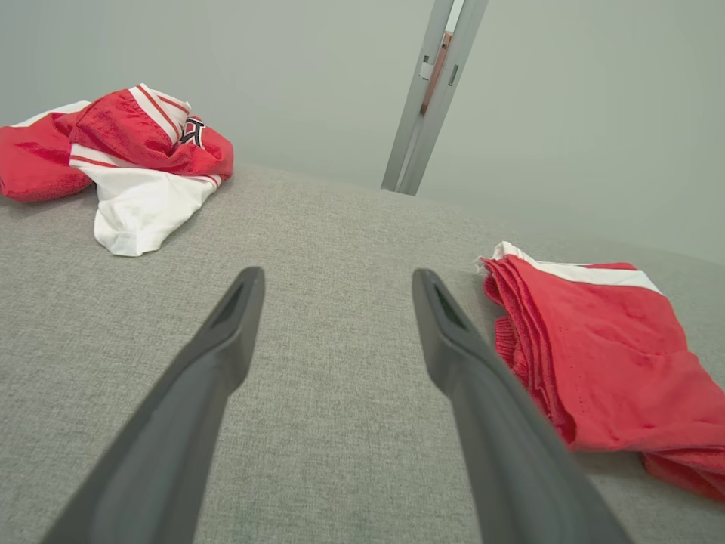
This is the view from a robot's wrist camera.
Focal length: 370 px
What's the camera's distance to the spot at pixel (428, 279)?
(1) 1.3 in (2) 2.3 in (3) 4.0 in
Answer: 3
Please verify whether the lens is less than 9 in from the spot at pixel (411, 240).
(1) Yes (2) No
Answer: 2
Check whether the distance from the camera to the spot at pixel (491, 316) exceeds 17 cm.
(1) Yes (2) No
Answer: 1
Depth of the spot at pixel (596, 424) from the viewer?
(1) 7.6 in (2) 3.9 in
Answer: 1
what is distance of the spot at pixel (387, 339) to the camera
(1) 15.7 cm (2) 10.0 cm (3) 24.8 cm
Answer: 3
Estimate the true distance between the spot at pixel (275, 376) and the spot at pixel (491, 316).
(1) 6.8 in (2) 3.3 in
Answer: 1
